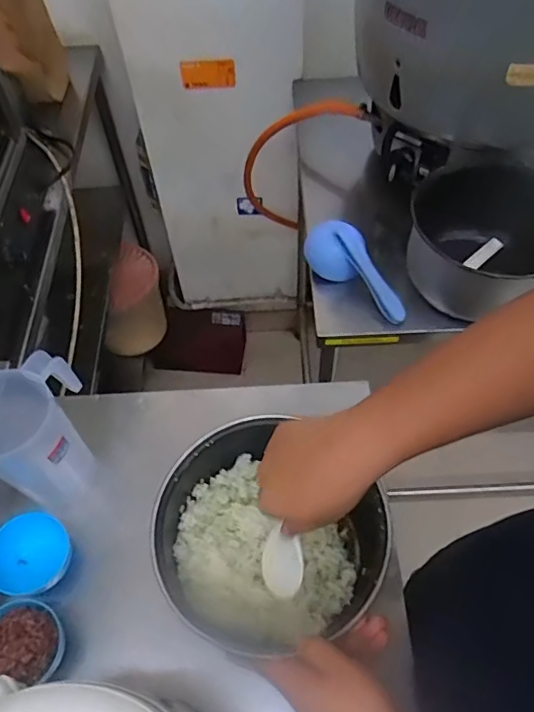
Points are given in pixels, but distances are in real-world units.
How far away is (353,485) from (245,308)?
1470 millimetres

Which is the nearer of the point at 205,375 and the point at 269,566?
the point at 269,566

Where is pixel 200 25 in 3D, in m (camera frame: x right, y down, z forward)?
(-0.139, -0.666, 1.168)

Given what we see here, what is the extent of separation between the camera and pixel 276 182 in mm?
1385

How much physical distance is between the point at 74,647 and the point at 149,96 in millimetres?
1157

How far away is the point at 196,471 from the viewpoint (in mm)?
620

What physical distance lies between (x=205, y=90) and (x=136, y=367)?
0.876 m

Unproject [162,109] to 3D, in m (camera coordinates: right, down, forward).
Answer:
(-0.247, -0.559, 1.301)

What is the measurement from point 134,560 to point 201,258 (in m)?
1.154

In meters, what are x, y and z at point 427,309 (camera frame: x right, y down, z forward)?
(0.242, -0.061, 0.804)

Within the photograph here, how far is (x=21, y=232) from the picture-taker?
84.5cm

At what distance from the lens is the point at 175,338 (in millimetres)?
1811

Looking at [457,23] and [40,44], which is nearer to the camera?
[457,23]

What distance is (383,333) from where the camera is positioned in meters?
0.798

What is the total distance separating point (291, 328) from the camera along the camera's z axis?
189.5cm

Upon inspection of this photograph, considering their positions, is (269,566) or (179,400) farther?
(179,400)

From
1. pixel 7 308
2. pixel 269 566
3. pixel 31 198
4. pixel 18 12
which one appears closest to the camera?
pixel 269 566

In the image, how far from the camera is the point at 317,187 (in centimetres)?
110.3

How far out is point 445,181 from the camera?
0.811m

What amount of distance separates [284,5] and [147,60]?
1.058ft

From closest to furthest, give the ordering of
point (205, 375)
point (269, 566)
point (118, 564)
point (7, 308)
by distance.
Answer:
1. point (269, 566)
2. point (118, 564)
3. point (7, 308)
4. point (205, 375)

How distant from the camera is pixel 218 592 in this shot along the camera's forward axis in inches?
20.86

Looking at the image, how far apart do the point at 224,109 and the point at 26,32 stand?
422 mm
